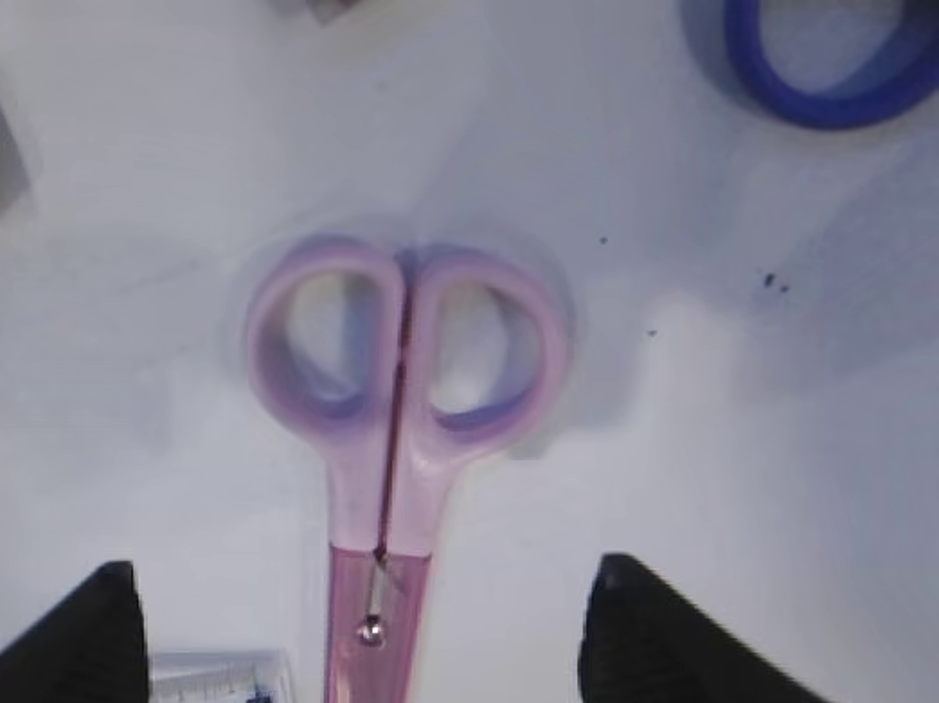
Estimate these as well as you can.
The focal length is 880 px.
Suppose a robot must pull the grey-blue tape roll, not push it, so it ends up further off-centre in the image. Which side of the grey-blue tape roll should the gripper hold, left or right?
Answer: right
Looking at this photo directly, which side of the picture is the grey-blue tape roll on, right or left?
Answer: right
